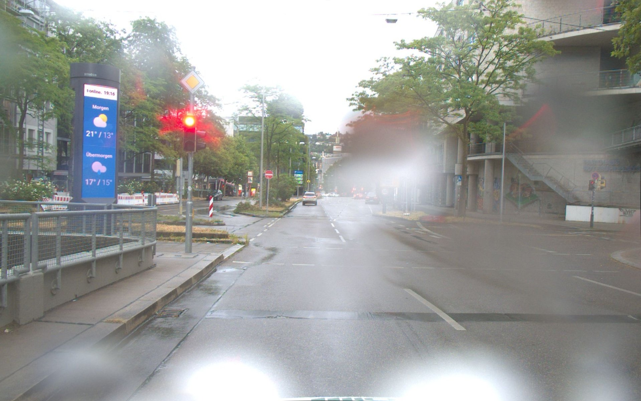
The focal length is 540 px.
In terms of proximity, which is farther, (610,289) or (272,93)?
(272,93)

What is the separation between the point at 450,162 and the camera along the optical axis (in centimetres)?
6623

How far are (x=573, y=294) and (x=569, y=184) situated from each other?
114ft

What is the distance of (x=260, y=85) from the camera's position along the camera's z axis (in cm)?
4739

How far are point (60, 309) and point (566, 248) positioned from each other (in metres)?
16.4

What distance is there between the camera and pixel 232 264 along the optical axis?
1198 centimetres

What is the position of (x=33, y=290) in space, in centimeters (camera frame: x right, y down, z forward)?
(-311, 95, 573)

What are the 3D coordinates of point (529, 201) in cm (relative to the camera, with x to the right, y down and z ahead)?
(1640, 33, 4335)

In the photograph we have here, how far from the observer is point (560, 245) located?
64.5ft

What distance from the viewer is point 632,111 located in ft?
134

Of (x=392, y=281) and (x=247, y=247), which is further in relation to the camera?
(x=247, y=247)

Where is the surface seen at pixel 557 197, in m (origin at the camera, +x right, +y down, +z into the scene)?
(17.74, 0.03, 41.31)

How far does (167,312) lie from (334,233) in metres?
16.1

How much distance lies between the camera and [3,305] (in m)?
5.27

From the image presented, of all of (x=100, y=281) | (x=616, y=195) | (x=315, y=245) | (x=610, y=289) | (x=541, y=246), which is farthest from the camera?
(x=616, y=195)

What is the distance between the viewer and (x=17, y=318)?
5.59m

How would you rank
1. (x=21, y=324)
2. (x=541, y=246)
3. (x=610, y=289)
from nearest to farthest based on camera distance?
1. (x=21, y=324)
2. (x=610, y=289)
3. (x=541, y=246)

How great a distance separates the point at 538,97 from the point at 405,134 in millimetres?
10511

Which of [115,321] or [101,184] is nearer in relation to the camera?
[115,321]

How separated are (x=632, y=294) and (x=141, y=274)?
329 inches

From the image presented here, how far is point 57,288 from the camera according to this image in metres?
6.39

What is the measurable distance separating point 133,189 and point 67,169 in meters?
6.48

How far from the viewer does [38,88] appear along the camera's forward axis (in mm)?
29444
